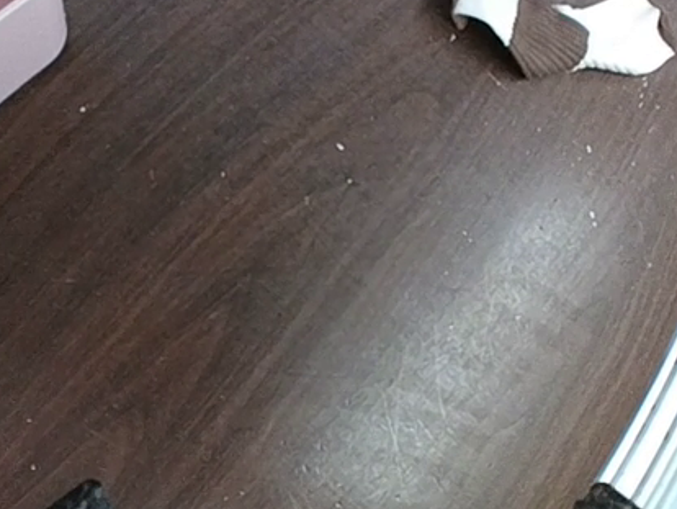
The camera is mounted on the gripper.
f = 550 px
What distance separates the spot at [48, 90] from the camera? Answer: 27.8 centimeters
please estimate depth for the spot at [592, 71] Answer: 39.4 centimeters
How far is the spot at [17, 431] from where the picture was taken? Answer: 25.1 centimeters
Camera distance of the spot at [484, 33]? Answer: 36.7 centimeters
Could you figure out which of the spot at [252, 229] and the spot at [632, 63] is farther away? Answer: the spot at [632, 63]
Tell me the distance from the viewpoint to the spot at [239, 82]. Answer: 31.1 centimeters
